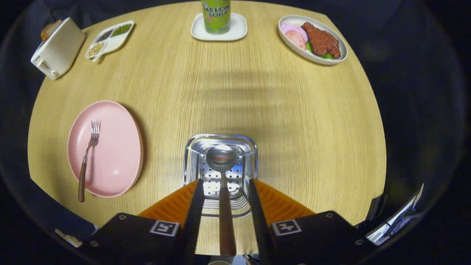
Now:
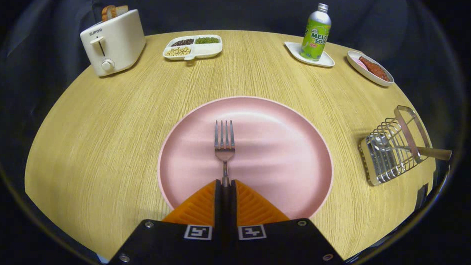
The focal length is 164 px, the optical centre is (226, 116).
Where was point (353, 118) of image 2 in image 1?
[217, 113]
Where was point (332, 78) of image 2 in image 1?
[226, 57]
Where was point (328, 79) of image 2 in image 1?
[218, 58]
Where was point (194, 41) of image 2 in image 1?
[112, 32]
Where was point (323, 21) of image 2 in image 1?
out of view
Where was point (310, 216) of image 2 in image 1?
[121, 194]
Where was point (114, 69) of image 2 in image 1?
[58, 74]
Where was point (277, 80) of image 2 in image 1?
[153, 69]
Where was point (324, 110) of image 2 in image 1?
[181, 104]
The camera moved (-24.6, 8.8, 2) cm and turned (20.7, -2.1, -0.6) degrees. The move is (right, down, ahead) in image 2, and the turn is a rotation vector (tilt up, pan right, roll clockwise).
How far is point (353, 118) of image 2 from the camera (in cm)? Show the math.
In image 1: (217, 113)
Lens distortion: too large to triangulate
Estimated depth ≈ 24.1 cm
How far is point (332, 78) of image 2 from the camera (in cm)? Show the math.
In image 1: (226, 57)
Lens distortion: too large to triangulate
Estimated depth ≈ 32.9 cm
